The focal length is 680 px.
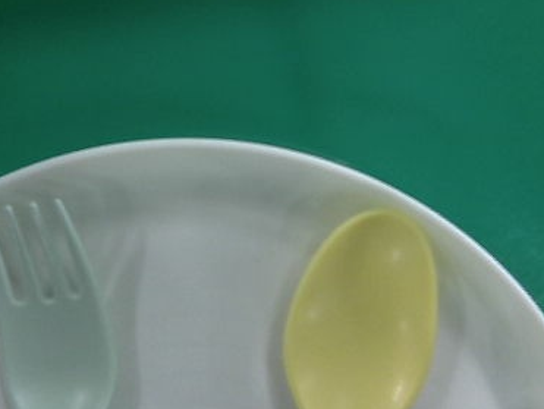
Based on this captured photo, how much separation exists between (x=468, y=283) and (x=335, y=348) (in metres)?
0.03

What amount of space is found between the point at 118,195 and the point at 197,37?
0.04 meters

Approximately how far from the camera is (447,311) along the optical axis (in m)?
0.16

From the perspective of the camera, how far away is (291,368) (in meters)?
0.16

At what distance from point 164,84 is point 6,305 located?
6.1 cm

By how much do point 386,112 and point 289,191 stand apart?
1.25 inches

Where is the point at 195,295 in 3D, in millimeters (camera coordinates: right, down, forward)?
(-18, 21, 161)

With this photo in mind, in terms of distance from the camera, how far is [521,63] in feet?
0.53

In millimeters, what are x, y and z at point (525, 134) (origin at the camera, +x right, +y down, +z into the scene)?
(61, -17, 162)

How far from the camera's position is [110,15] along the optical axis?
6.14 inches

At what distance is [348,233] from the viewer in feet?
0.49

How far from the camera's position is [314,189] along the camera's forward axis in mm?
149

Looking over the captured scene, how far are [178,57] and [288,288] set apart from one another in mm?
60

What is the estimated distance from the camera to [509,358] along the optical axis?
15.5cm

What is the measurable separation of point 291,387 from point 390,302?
0.097 feet

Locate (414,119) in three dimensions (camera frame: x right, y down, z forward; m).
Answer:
(0.034, -0.020, 0.161)

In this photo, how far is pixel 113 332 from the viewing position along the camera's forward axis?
0.16 metres

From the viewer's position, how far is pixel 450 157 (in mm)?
162
